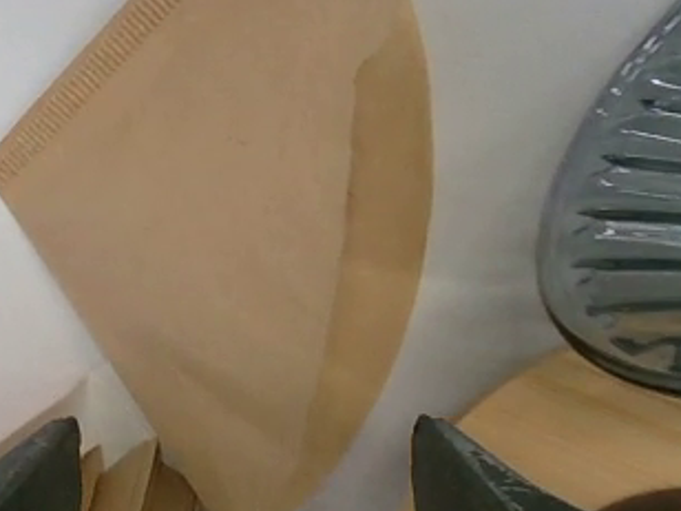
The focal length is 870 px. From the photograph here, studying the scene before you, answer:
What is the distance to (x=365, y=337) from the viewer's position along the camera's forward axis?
19.5cm

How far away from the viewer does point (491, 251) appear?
0.618 ft

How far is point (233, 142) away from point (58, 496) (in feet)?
0.32

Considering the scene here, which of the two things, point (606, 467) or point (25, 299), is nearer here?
point (606, 467)

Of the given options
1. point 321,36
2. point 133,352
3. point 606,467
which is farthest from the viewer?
point 133,352

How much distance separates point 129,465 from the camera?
20.8 centimetres

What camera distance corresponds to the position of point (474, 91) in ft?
0.61

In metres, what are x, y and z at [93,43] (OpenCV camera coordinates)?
(-0.059, -0.050, 0.206)

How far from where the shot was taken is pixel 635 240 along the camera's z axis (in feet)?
0.54

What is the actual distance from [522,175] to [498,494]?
9.3 cm

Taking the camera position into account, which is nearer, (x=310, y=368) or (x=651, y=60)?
(x=651, y=60)

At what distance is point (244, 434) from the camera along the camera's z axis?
0.20 meters

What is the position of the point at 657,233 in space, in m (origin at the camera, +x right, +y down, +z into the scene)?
(0.058, -0.004, 0.165)

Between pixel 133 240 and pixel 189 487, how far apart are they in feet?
0.21

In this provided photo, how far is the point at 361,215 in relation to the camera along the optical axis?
0.19 m

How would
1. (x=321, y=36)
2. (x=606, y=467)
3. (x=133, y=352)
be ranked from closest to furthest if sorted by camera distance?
1. (x=606, y=467)
2. (x=321, y=36)
3. (x=133, y=352)

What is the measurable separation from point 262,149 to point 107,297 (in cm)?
5.5

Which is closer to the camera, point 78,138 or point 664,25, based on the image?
point 664,25

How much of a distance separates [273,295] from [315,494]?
0.05 metres

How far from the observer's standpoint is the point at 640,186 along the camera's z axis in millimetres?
166

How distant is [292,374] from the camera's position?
19.9 cm

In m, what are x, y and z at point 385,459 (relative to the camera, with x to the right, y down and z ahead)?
(0.010, 0.047, 0.200)

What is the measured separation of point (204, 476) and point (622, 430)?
0.329 ft
